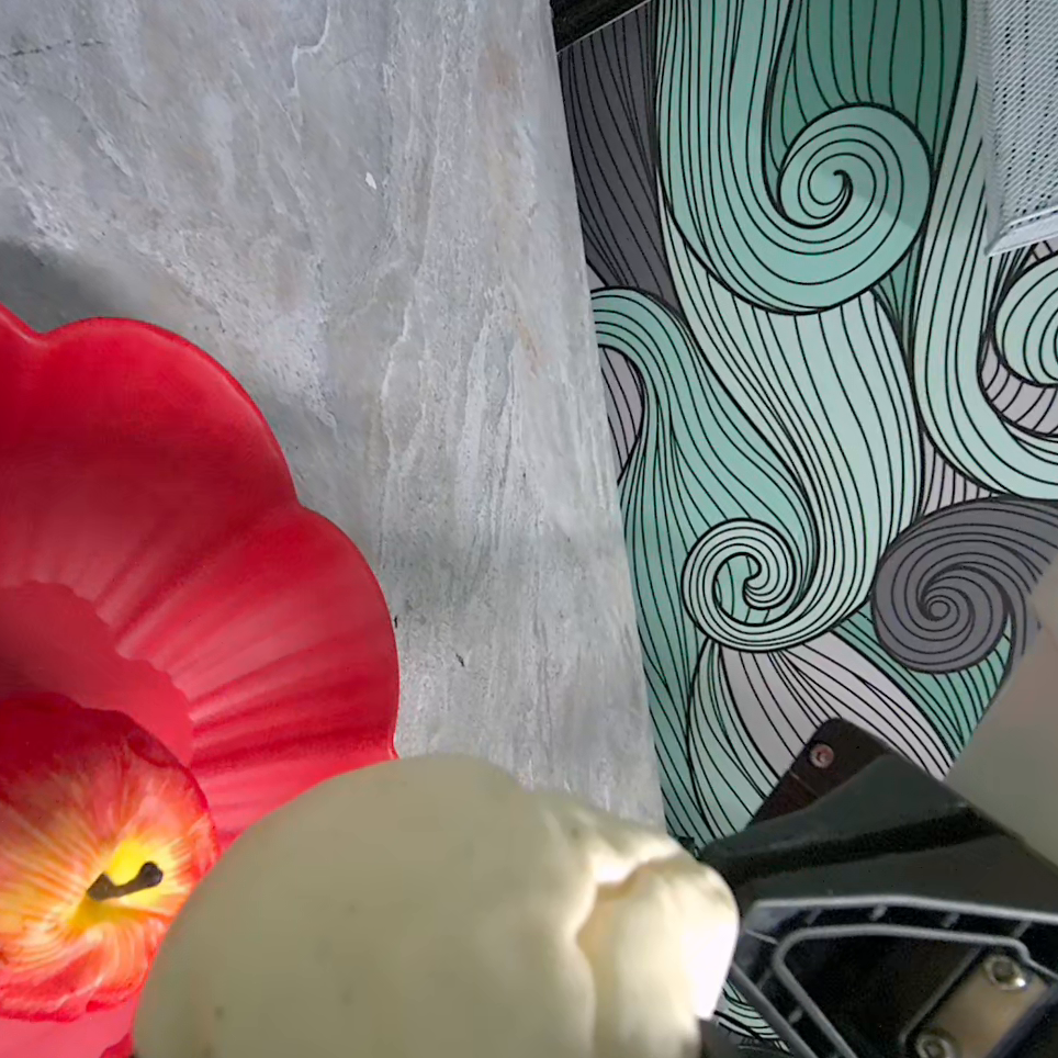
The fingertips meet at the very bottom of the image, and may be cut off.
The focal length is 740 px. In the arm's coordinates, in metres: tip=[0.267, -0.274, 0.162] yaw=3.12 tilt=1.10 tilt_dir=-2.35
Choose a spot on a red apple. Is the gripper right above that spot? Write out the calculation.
Red apple: at (38, 845)
Going straight down, the gripper lands at: (416, 1057)
Error right in the picture ≈ -0.005 m
Error up in the picture ≈ 0.023 m
Picture right, in the arm's axes = (cos(yaw), sin(yaw)) = (cos(3.12), sin(3.12)) = (-1.000, 0.022)
Picture up, in the arm's axes = (-sin(yaw), cos(yaw)) = (-0.022, -1.000)
Move = error right × picture right + error up × picture up = -0.005 × (-1.000, 0.022) + 0.023 × (-0.022, -1.000) = (0.004, -0.023) m
Target = tip + move = (0.267, -0.274) + (0.004, -0.023) = (0.271, -0.297) m
Distance to move = √(0.004² + (-0.023)²) = 0.023 m
Lined up (within 0.02 m)? 0.023 ≥ 0.02, so no
